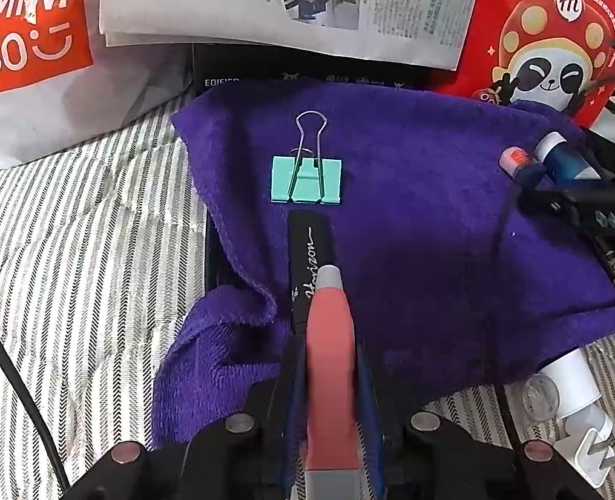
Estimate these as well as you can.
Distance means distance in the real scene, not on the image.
- Give me the direct distance from the spot at pixel (235, 350) to the spot at pixel (276, 260).
- 0.070 meters
- what is the distance from camera to the spot at pixel (40, 269) minus the distance to the spot at pixel (532, 445)
- 0.119 meters
- How far away from the viewer does the spot at pixel (465, 43) sit?
- 0.256 meters
